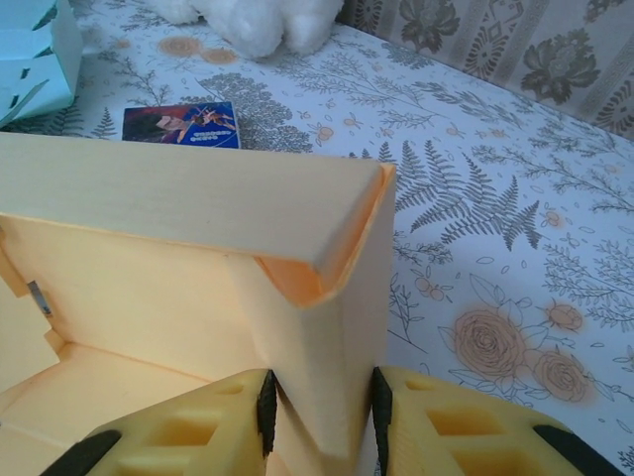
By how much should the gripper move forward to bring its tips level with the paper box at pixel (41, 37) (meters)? approx. 0.318 meters
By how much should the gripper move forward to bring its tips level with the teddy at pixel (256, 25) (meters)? approx. 0.281 meters
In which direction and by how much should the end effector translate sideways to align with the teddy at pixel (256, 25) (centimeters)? 5.0 centimeters to the left
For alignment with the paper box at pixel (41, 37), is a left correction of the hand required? yes
